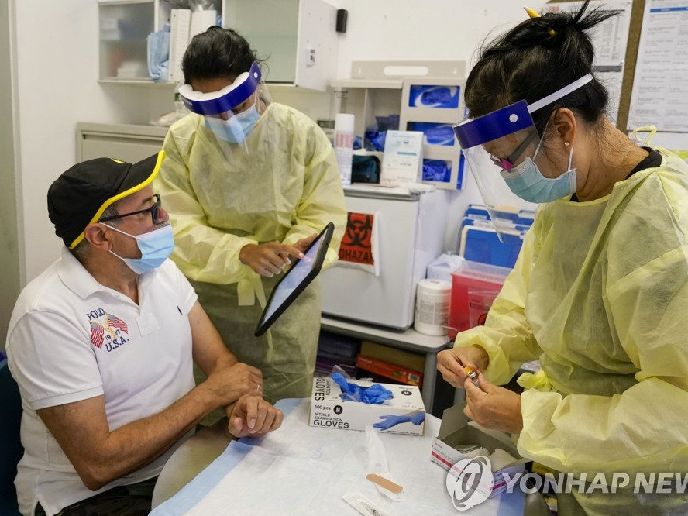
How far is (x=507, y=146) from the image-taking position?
39.8 inches

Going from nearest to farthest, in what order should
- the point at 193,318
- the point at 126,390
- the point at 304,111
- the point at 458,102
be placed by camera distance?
the point at 126,390 < the point at 193,318 < the point at 458,102 < the point at 304,111

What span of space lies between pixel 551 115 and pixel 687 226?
28 centimetres

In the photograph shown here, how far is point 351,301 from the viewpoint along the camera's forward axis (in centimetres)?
245

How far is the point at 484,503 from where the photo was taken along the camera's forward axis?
3.54ft

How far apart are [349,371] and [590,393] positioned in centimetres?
163

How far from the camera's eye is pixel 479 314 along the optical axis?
2217mm

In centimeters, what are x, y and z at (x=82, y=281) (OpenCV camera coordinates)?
(-59, 5, 123)

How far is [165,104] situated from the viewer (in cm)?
334

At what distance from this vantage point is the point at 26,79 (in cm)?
273

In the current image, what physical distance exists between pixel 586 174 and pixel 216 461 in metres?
0.91

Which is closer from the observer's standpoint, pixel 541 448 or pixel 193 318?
pixel 541 448

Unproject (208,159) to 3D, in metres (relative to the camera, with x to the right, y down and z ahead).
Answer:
(-0.43, -0.31, 1.72)

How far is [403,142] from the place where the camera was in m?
2.50

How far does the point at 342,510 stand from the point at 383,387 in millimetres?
420

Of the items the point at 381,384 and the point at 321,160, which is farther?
the point at 321,160

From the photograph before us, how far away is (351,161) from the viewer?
2.46m

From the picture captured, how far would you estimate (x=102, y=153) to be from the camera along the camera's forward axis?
297 centimetres

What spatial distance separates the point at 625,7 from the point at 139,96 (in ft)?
8.79

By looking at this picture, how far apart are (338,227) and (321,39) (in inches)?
51.2

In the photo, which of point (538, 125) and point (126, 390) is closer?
point (538, 125)

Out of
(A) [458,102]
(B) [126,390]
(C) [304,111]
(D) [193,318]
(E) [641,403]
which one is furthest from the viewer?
(C) [304,111]

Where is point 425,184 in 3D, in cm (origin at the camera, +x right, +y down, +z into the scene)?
(38, -34, 255)
